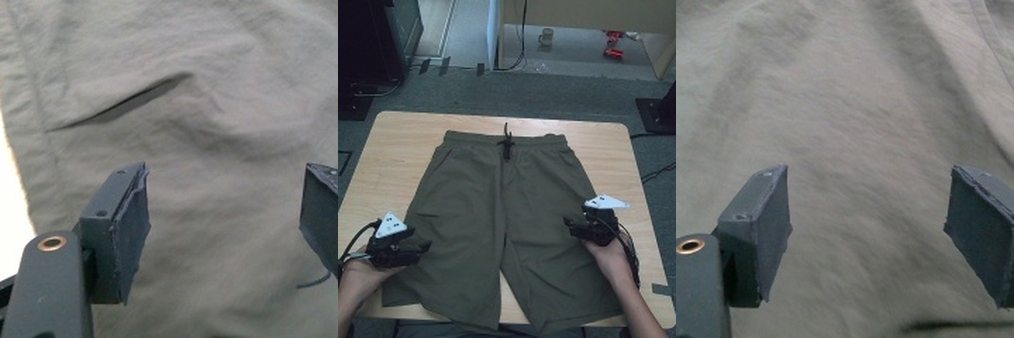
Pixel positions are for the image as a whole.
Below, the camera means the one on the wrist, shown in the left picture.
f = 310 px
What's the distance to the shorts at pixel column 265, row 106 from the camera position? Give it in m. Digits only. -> 0.162
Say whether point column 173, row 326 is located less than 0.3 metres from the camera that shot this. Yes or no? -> yes
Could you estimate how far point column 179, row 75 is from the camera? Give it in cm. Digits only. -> 16.9
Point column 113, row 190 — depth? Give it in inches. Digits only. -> 3.3
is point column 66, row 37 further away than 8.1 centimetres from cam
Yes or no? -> yes
